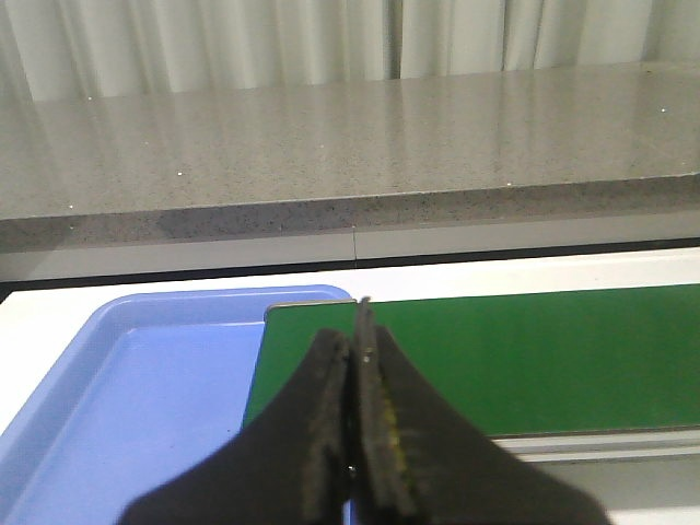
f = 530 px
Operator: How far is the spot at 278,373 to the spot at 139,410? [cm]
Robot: Estimated: 14.6 centimeters.
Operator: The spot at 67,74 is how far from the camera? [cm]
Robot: 107.5 centimeters from the camera.
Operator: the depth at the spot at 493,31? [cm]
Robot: 104.6 centimeters.
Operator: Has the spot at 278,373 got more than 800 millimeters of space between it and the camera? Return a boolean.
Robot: false
